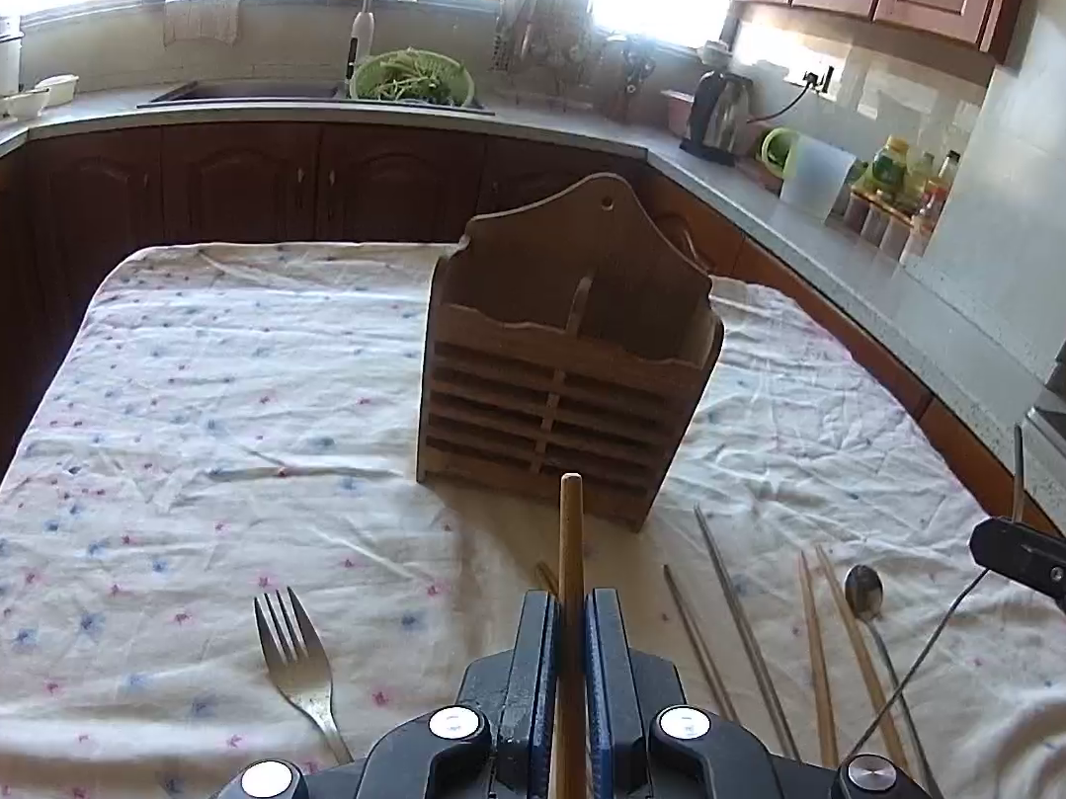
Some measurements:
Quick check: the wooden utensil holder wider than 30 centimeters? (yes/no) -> No
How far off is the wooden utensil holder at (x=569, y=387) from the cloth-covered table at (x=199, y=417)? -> About 25.2 centimeters
